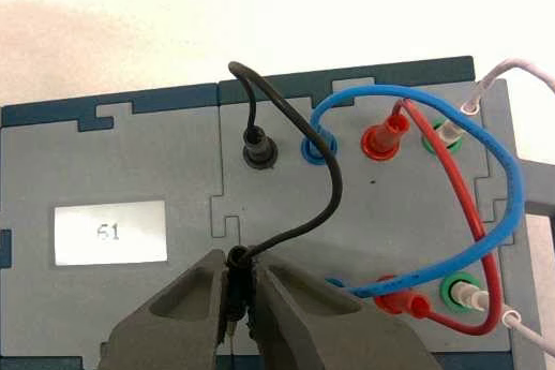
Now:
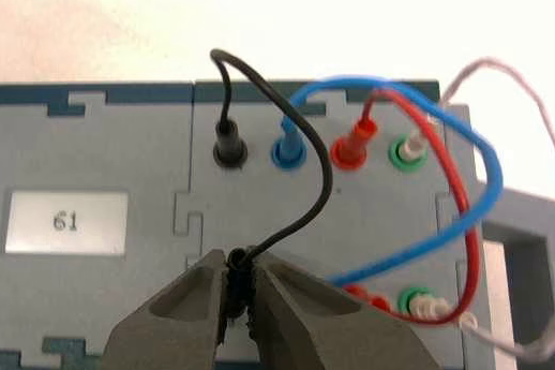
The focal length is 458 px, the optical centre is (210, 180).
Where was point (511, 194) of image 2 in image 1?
[553, 171]
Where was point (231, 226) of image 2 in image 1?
[268, 225]
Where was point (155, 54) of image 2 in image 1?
[176, 43]
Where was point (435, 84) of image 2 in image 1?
[470, 60]
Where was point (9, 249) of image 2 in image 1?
[58, 262]
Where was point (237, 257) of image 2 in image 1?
on the gripper
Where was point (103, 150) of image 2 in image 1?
[136, 160]
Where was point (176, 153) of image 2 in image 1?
[206, 157]
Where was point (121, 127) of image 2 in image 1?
[151, 135]
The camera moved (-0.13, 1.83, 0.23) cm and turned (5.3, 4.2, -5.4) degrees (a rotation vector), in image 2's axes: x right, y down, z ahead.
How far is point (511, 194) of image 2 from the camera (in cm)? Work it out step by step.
Same point in image 1: (553, 171)
Lens distortion: small
With the camera's turn undone = (553, 171) rotated by (-5.3, -4.2, 5.4) degrees = (502, 242)
Shift in y = 242 − 194 = 48 px
Pixels from centre = 242 − 180 = 62 px
Depth = (focal length × move down − pixels from centre × move ahead) ÷ shift = (458 × 1.83 − 62 × 0.23) ÷ 48 = (838.14 − 14.26) ÷ 48 = 823.88 ÷ 48 = 17.2 cm
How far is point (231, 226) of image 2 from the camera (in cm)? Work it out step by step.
Same point in image 1: (268, 225)
Lens distortion: small
With the camera's turn undone = (268, 225) rotated by (-5.3, -4.2, 5.4) degrees = (228, 272)
Shift in y = 272 − 226 = 46 px
Pixels from centre = 272 − 180 = 92 px
Depth = (focal length × move down − pixels from centre × move ahead) ÷ shift = (458 × 1.83 − 92 × 0.23) ÷ 46 = (838.14 − 21.16) ÷ 46 = 816.98 ÷ 46 = 17.8 cm
